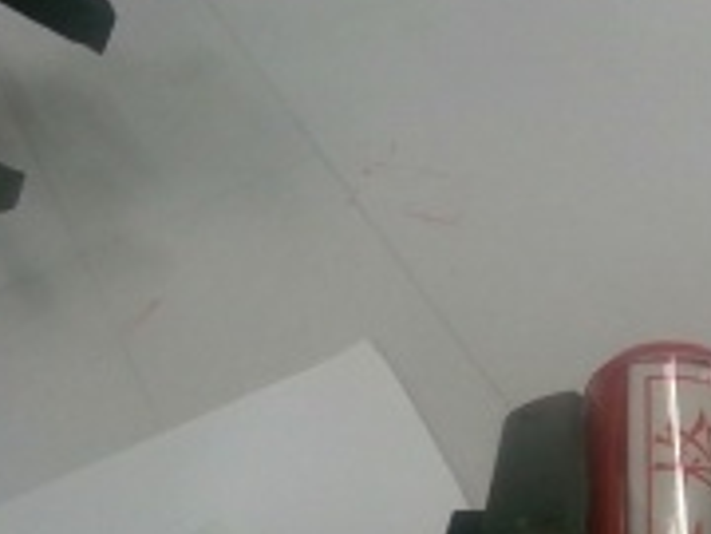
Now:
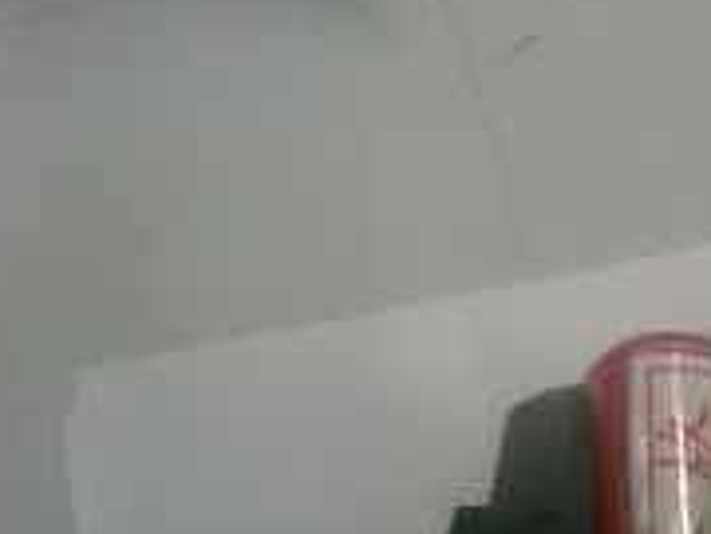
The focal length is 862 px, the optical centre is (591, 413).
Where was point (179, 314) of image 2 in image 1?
out of view
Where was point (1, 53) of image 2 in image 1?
out of view
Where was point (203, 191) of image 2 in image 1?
out of view
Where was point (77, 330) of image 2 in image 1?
out of view
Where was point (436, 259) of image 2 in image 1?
[102, 442]
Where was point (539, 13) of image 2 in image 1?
[157, 289]
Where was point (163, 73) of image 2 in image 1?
out of view
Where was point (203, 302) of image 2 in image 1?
out of view
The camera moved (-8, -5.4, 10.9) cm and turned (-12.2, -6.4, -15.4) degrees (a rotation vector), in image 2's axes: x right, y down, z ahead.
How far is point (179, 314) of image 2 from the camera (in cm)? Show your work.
Same point in image 1: out of view, so can't triangulate
Depth by eye ≈ 15.1 cm
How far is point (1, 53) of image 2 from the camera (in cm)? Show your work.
Same point in image 1: out of view, so can't triangulate
Depth by eye ≈ 17.2 cm
